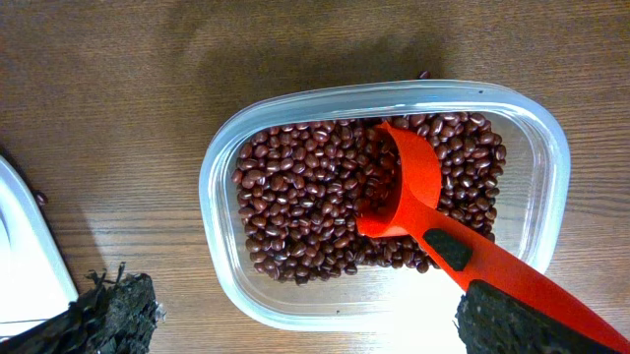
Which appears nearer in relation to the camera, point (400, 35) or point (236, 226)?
point (236, 226)

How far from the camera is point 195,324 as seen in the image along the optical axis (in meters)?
0.26

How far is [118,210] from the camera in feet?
0.74

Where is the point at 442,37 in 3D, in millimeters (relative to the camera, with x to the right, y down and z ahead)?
(76, -81, 186)

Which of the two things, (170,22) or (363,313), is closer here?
(363,313)

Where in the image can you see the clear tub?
(211, 187)

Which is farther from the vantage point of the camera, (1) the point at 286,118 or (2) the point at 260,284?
(2) the point at 260,284

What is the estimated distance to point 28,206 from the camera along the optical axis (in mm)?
208

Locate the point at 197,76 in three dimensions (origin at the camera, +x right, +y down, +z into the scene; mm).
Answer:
(-71, -62, 196)

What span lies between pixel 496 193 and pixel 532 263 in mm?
36

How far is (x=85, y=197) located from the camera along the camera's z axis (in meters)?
0.22

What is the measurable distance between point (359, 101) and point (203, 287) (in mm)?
198

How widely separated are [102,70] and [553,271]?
342 mm

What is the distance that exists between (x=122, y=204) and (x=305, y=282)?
0.14 meters

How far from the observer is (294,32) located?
0.613 feet

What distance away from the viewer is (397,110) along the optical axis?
0.13 m

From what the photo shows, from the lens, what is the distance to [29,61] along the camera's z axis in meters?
0.20

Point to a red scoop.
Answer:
(404, 197)

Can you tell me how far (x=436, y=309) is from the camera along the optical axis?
0.17 metres
